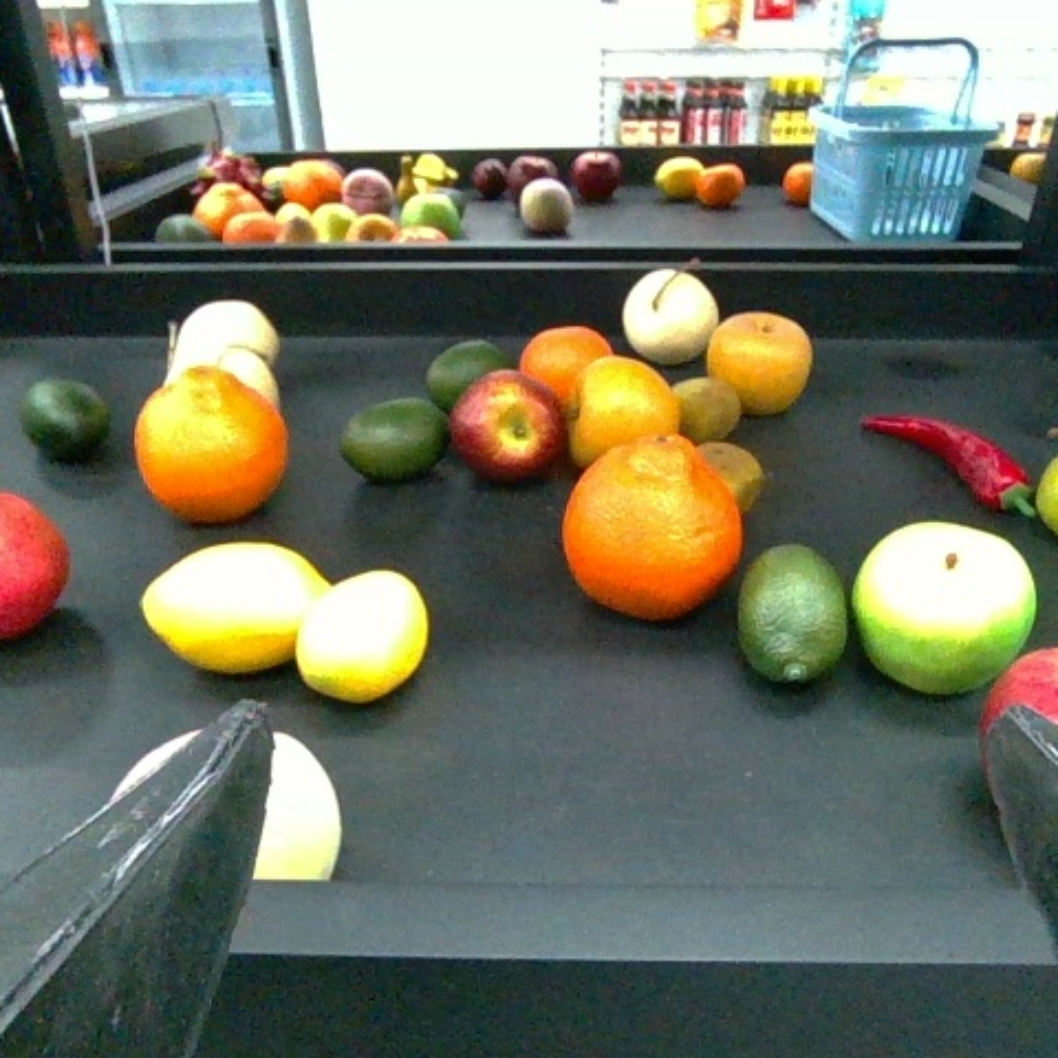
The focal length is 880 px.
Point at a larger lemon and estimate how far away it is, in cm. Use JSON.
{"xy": [236, 607], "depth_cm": 44.1}
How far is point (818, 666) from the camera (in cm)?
44.3
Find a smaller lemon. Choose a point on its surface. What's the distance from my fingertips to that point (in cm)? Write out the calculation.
Where the fingertips would meet: at (620, 737), depth ≈ 10.0 cm
Smaller lemon: at (364, 635), depth ≈ 43.3 cm
Ahead = object depth - fingertip depth = 43.3 - 10.0 = 33.3 cm
Right of the fingertips ≈ -10.0 cm
Down from the fingertips ≈ 2.5 cm
Straight-line distance = √(ahead² + right² + down²) = √(33.3² + (-10.0)² + 2.5²) = 34.9 cm
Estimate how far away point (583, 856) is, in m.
0.372
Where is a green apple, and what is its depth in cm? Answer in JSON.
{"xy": [942, 607], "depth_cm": 42.6}
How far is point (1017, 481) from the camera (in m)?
0.617
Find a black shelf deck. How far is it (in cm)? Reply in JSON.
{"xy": [574, 761], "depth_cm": 41.8}
